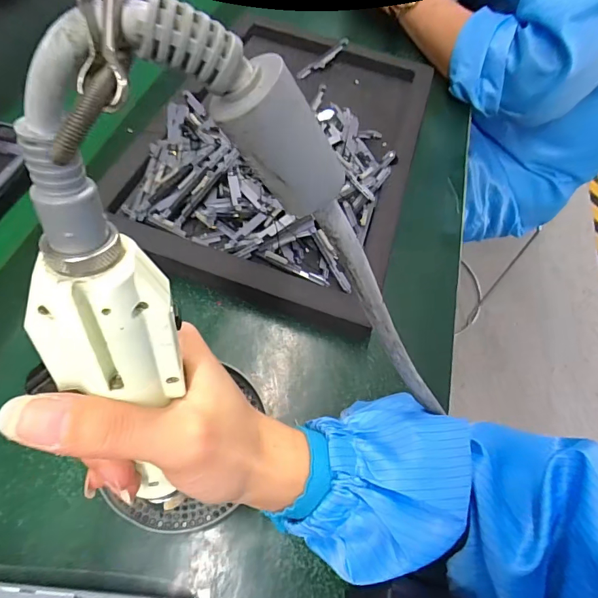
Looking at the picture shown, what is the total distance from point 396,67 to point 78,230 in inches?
21.69

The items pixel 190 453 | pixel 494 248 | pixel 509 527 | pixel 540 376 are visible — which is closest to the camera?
pixel 190 453

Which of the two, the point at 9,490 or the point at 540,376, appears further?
the point at 540,376

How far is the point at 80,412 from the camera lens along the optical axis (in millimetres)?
136

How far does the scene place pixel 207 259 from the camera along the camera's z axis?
1.191ft

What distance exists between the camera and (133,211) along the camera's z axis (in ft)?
1.232

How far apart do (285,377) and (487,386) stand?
0.962 m

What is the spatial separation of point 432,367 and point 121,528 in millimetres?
264

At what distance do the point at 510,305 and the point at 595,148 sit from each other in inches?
23.95

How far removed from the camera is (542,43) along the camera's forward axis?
0.457 meters

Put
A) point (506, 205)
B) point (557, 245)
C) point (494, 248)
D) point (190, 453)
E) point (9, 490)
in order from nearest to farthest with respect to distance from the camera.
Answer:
point (190, 453) → point (9, 490) → point (506, 205) → point (494, 248) → point (557, 245)

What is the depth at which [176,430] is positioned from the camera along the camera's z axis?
0.492 feet

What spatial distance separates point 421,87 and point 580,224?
1.150 m

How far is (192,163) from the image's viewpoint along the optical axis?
0.382 m

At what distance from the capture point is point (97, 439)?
0.137 metres

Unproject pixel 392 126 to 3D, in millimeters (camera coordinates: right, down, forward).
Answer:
(109, -201, 483)

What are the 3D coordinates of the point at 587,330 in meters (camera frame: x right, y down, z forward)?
(0.771, 0.085, 1.108)

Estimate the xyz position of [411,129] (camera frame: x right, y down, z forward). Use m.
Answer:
(0.130, -0.195, 0.478)

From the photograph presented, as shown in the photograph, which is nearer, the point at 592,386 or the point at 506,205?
the point at 506,205

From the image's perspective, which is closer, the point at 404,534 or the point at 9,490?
the point at 404,534

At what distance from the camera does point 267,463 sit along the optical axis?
190 mm

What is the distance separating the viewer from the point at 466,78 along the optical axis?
0.516 m

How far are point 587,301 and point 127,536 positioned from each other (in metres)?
1.419
